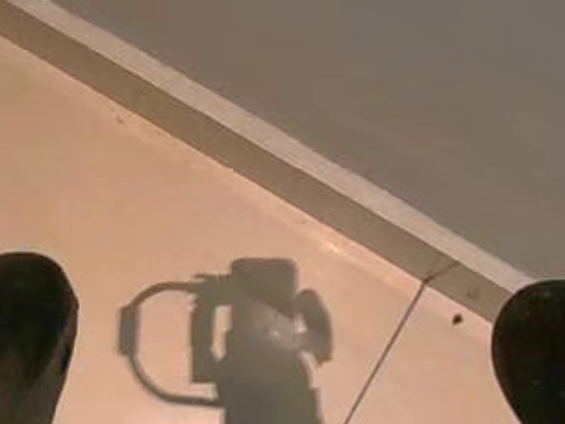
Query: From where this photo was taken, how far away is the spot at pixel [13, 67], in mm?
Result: ~718 millimetres.
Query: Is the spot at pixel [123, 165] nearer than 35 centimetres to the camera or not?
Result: No.
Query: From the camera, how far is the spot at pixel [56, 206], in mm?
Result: ~688 millimetres.
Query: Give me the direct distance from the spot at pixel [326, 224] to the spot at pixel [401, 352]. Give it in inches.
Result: ~5.3 inches.
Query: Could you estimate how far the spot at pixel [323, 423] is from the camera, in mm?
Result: ~662 millimetres.
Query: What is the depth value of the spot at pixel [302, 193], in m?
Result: ~0.661 metres.
